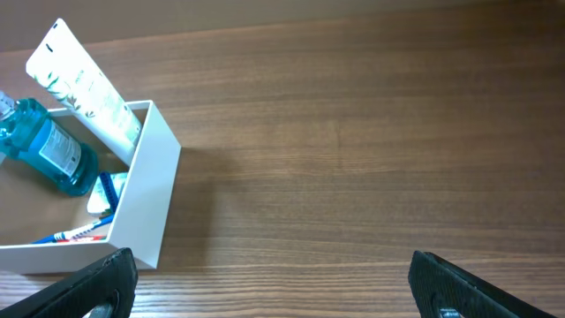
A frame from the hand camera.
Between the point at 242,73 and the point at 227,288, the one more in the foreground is the point at 227,288.
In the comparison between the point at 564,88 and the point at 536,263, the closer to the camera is the point at 536,263.
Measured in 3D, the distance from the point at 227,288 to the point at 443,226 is 10.5 inches.
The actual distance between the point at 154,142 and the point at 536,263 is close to 18.2 inches.
